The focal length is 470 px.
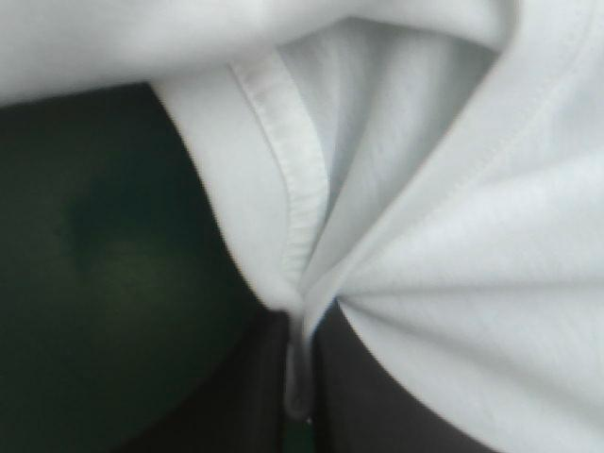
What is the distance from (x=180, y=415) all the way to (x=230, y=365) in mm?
16

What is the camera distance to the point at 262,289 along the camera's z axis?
10.2cm

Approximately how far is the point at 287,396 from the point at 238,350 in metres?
0.022

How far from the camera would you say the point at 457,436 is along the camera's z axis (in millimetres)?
62

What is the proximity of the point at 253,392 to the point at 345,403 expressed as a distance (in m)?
0.015

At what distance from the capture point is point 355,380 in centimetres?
7.7

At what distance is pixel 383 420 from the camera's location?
0.066 metres

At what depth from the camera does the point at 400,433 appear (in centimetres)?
6.2

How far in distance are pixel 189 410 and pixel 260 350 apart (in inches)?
0.79

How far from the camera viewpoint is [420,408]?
70 millimetres

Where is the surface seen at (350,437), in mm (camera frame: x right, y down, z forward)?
(7, 30, 61)

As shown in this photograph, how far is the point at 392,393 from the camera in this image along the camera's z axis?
7.4cm

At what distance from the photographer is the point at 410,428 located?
2.49 inches

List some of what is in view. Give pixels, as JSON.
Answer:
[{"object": "T-shirt", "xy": [293, 226]}]

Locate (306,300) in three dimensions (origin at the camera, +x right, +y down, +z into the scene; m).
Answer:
(0.002, 0.022, 0.106)
